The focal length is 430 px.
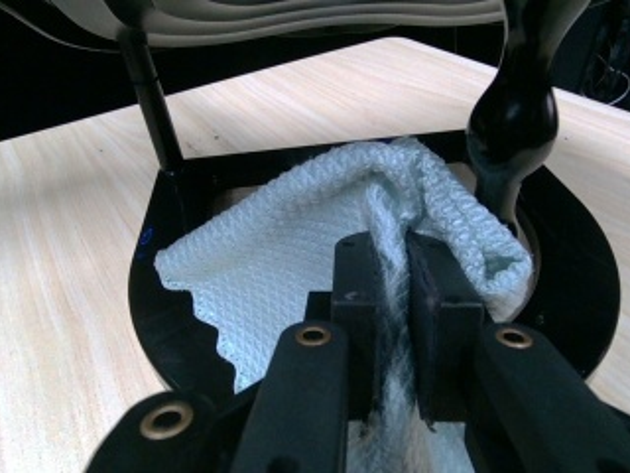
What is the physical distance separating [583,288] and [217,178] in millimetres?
237

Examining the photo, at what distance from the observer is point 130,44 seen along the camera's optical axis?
0.784 feet

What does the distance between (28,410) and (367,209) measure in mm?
177

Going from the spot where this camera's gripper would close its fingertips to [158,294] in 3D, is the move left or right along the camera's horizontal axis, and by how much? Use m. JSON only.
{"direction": "left", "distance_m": 0.093}

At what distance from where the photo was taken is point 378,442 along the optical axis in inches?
3.17

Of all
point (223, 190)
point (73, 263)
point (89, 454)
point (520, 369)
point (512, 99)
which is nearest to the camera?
point (520, 369)

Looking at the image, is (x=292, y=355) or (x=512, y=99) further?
(x=512, y=99)

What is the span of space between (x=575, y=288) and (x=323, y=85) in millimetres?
330

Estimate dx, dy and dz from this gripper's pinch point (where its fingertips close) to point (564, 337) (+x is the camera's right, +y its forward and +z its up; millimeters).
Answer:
(93, 70, -38)

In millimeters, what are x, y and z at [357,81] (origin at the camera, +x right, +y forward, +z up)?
(45, 452, 164)

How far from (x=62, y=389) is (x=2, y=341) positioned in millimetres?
49

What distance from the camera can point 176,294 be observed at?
0.701 feet

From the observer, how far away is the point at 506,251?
104 mm

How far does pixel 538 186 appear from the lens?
26.1 cm

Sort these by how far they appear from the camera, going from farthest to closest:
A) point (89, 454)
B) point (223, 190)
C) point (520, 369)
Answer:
point (223, 190), point (89, 454), point (520, 369)

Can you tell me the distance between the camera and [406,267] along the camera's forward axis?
0.094 meters

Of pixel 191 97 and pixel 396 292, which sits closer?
pixel 396 292

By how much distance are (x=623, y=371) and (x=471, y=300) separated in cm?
16.6

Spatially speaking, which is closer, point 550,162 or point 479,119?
point 479,119

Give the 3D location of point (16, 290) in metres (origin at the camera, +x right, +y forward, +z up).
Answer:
(-0.165, 0.248, -0.030)

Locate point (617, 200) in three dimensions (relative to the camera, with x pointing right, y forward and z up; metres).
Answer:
(0.205, 0.275, 0.025)

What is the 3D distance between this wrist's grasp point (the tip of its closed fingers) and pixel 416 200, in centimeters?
1.9

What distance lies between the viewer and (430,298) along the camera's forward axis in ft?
0.245

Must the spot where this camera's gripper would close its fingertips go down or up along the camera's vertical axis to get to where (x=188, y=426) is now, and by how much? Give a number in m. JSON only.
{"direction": "down", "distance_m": 0.018}

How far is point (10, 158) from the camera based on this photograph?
14.36 inches

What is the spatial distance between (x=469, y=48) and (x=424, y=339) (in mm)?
1397

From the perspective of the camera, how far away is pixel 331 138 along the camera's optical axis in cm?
35.8
